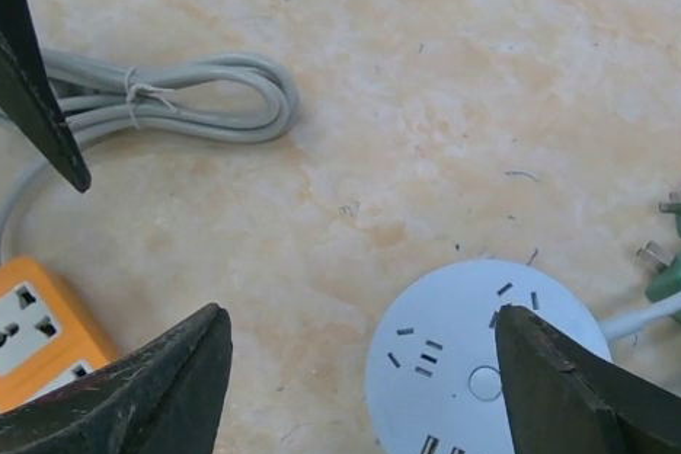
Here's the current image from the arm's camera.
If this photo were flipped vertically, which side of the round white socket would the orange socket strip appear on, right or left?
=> left
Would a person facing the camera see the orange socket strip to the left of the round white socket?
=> no
